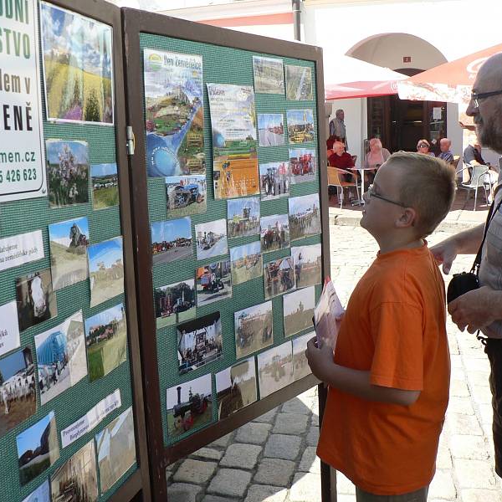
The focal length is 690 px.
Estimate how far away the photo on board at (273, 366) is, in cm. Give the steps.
Opposite edges: (291, 341), (260, 398)
Real size ≈ 26.5 cm
Size in the image = sqrt((291 - 260)^2 + (398 - 341)^2) = 65 px
Depth = focal length * real size / size in the image = 690 * 26.5 / 65 = 281.3 cm
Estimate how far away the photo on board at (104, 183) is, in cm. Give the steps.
Opposite edges: (103, 163), (106, 208)
Real size ≈ 13.1 cm
Size in the image = sqrt((106 - 103)^2 + (208 - 163)^2) = 45 px
Depth = focal length * real size / size in the image = 690 * 13.1 / 45 = 200.9 cm
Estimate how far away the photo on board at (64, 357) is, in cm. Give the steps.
Opposite edges: (81, 311), (41, 404)
Real size ≈ 27.6 cm
Size in the image = sqrt((81 - 41)^2 + (404 - 311)^2) = 101 px
Depth = focal length * real size / size in the image = 690 * 27.6 / 101 = 188.6 cm
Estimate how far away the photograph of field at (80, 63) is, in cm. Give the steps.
Opposite edges: (74, 12), (77, 122)
Real size ≈ 29.8 cm
Size in the image = sqrt((77 - 74)^2 + (122 - 12)^2) = 110 px
Depth = focal length * real size / size in the image = 690 * 29.8 / 110 = 186.9 cm
